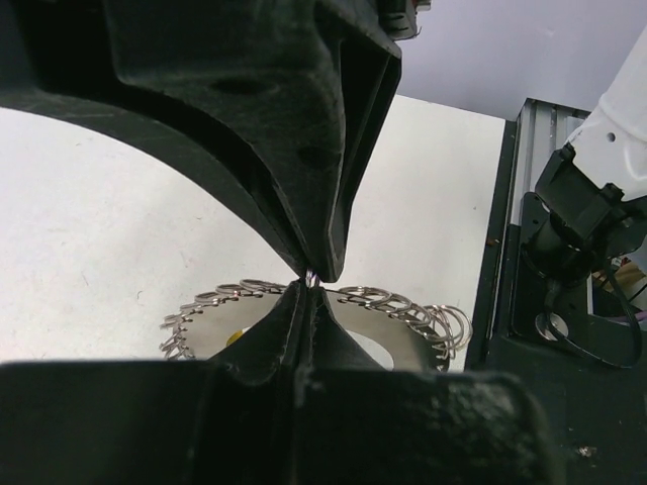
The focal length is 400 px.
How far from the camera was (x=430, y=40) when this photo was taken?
1.907 ft

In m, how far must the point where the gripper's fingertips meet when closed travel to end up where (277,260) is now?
0.277

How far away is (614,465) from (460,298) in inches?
6.88

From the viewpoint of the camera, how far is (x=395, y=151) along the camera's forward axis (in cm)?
53.0

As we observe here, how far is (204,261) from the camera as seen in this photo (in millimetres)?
421

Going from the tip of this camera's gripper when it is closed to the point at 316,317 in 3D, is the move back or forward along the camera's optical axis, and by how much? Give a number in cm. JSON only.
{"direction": "back", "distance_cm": 4.3}

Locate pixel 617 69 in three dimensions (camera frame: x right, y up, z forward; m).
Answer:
(0.393, 0.237, 0.523)

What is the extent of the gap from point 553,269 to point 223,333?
0.350m

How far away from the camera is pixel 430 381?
3.3cm

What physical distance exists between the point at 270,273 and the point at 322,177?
0.334 meters

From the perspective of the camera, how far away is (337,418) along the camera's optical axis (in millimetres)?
31

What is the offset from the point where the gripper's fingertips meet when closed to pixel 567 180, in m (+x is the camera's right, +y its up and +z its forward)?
(0.203, 0.071, 0.168)

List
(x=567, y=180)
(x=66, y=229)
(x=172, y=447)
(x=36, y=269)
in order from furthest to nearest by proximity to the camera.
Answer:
(x=66, y=229)
(x=36, y=269)
(x=567, y=180)
(x=172, y=447)

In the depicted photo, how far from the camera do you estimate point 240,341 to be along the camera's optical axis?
9.1 cm

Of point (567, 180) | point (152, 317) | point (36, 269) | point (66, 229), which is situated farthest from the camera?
point (66, 229)

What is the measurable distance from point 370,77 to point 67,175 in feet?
1.695

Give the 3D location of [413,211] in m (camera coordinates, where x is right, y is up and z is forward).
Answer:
(0.109, 0.042, 0.468)

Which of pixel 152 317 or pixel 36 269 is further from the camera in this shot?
pixel 36 269

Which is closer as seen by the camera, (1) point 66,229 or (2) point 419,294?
(2) point 419,294

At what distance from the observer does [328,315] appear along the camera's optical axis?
0.108m

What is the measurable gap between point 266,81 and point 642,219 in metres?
0.353

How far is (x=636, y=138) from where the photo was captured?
26.1 centimetres

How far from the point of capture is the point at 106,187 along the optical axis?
48.5 centimetres

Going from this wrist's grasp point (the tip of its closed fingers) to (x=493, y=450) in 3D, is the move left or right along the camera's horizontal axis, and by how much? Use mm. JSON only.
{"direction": "right", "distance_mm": 18}

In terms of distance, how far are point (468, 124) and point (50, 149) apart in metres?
0.577

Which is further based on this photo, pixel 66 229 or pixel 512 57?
pixel 512 57

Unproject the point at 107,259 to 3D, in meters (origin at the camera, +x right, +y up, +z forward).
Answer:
(-0.228, -0.013, 0.421)
